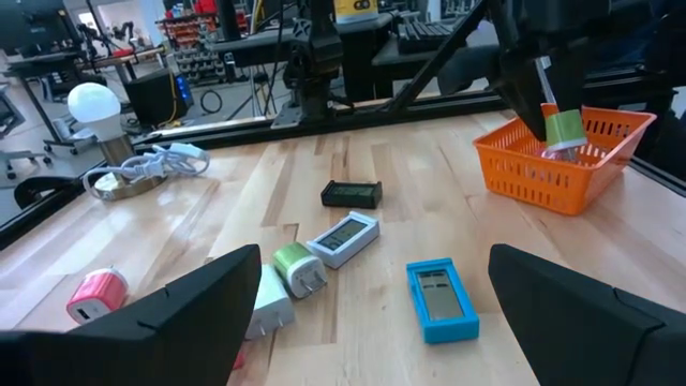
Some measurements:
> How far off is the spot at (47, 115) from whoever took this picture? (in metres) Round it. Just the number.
3.44
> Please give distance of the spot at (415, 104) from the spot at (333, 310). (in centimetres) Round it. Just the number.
45
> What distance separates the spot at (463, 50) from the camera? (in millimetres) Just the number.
322
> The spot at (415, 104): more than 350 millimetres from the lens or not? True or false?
True
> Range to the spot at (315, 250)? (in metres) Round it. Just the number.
0.30
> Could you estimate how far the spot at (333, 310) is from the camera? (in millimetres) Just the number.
254
